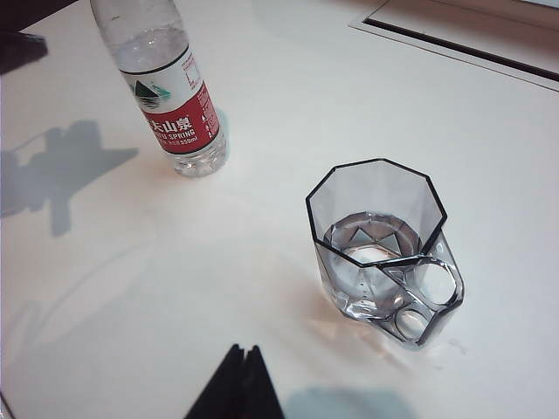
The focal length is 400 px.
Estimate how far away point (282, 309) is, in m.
0.312
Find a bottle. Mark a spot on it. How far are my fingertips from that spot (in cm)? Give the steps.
Where the fingertips would meet: pixel (247, 362), depth ≈ 9.6 cm
Bottle: pixel (142, 30), depth ≈ 27.9 cm
Forward = object depth − fingertip depth = 27.9 − 9.6 = 18.3 cm
Right of the fingertips ≈ -9.0 cm
Down from the fingertips ≈ -16.1 cm
Distance = √(forward² + right² + down²) = √(18.3² + (-9.0)² + (-16.1)²) = 26.0 cm
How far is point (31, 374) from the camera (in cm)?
30.8
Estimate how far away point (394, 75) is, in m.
0.470
